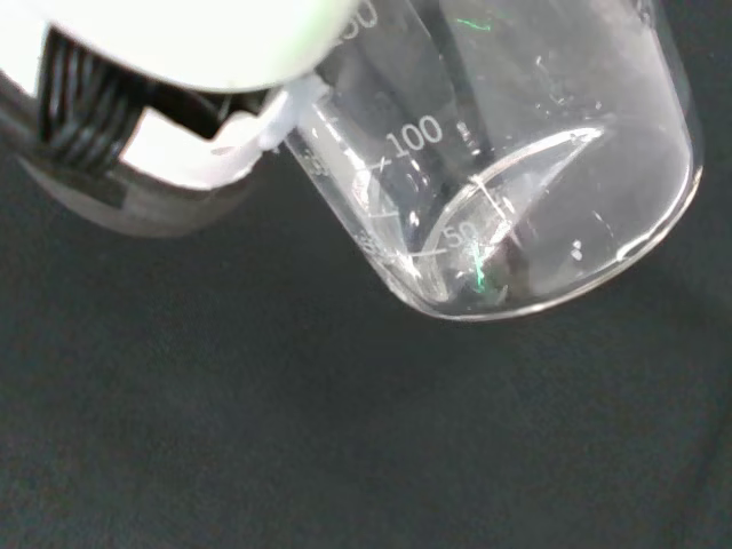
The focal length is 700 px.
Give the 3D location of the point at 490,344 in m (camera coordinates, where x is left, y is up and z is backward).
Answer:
(-0.043, -0.025, -0.247)

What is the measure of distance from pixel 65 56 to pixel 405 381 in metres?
0.159

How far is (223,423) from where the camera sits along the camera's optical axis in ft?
0.733

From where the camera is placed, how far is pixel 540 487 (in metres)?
0.244

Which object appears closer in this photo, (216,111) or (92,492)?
(216,111)

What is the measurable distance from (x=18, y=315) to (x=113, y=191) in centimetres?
11.8

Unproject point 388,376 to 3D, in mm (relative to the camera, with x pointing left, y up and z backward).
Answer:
(-6, -35, -238)

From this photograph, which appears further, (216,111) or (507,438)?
(507,438)

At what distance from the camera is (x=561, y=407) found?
0.250 meters

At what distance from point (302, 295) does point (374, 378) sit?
0.037 m

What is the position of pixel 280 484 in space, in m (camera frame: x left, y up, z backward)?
(0.029, -0.067, -0.225)

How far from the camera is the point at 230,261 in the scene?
0.758ft

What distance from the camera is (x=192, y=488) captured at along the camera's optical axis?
0.718 feet

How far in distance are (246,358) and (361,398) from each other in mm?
41

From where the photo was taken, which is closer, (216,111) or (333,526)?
(216,111)

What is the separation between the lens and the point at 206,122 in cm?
12.1

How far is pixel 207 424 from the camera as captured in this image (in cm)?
22.2

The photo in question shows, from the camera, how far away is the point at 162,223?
124 millimetres

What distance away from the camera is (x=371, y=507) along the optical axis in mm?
230

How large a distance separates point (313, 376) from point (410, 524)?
0.191 feet

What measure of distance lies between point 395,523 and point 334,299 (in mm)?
77
